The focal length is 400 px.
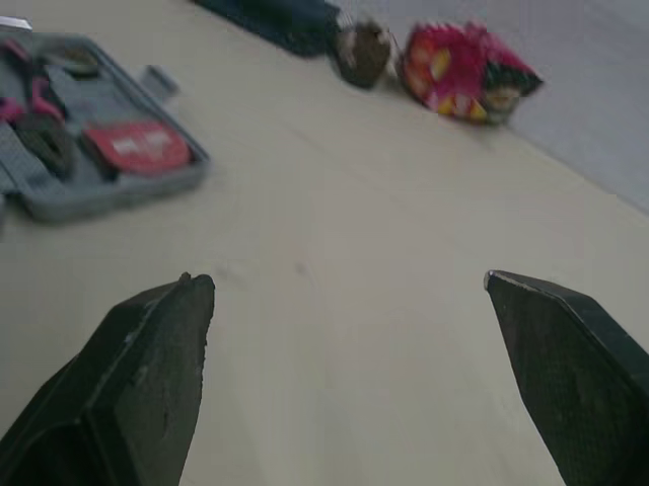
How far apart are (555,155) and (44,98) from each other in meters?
0.71

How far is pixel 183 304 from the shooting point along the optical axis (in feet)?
0.26

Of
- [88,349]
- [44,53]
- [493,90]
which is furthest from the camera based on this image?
[493,90]

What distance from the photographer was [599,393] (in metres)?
0.06

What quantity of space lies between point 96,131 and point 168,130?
0.05m

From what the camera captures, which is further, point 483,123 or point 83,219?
point 483,123

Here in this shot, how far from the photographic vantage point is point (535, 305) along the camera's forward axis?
0.08 metres

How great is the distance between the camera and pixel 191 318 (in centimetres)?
8.4

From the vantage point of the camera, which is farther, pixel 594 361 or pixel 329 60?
pixel 329 60

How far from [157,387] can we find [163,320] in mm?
11

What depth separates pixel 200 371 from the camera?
0.09m

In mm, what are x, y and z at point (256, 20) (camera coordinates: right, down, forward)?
(-100, -326, 586)

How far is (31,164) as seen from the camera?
9.27 inches

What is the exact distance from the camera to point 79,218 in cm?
24.2

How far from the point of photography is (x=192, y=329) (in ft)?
0.28

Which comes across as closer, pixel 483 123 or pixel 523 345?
pixel 523 345

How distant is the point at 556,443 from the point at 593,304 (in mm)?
27

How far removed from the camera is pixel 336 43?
1.958ft

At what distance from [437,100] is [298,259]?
0.43 m

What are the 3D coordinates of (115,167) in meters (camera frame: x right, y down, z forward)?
(-0.136, -0.049, 0.261)

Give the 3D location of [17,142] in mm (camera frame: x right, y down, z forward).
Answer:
(-185, -61, 243)

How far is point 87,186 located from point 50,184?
20mm

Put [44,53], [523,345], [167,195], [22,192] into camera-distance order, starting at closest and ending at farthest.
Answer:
1. [523,345]
2. [22,192]
3. [167,195]
4. [44,53]
